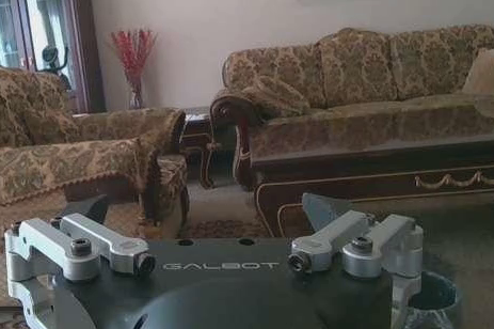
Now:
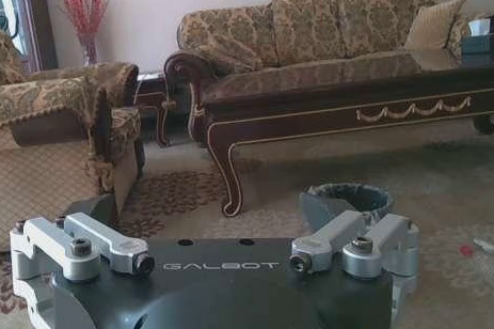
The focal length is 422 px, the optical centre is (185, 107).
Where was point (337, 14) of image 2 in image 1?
[389, 54]
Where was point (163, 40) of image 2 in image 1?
[208, 75]
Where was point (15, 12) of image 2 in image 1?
[65, 45]
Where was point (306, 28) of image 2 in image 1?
[356, 68]
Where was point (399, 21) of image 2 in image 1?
[457, 64]
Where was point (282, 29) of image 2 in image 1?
[330, 69]
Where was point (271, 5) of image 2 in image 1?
[319, 45]
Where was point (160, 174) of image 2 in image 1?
[204, 222]
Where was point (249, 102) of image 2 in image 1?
[300, 164]
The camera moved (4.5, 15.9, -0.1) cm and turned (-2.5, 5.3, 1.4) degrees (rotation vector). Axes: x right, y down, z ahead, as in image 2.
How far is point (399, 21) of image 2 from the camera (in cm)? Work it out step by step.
Same point in image 1: (457, 64)
Lens distortion: small
With the camera's turn undone = (457, 64) rotated by (2.5, -5.3, -1.4) degrees = (405, 42)
Disparity in y = 42 - 21 = 21 px
Pixels from centre = 42 - 107 = -65 px
Depth = (focal length · move down - pixels from centre · move ahead) / disparity = (422 · 15.9 - (-65) · (-0.1)) / 21 = (6709.8 - 6.5) / 21 = 6703.3 / 21 = 319.2 cm
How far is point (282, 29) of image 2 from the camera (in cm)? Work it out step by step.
Same point in image 1: (330, 69)
Lens distortion: small
With the camera's turn undone = (330, 69) rotated by (2.5, -5.3, -1.4) degrees = (287, 49)
Disparity in y = 49 - 29 = 20 px
Pixels from centre = 49 - 107 = -58 px
Depth = (focal length · move down - pixels from centre · move ahead) / disparity = (422 · 15.9 - (-58) · (-0.1)) / 20 = (6709.8 - 5.8) / 20 = 6704 / 20 = 335.2 cm
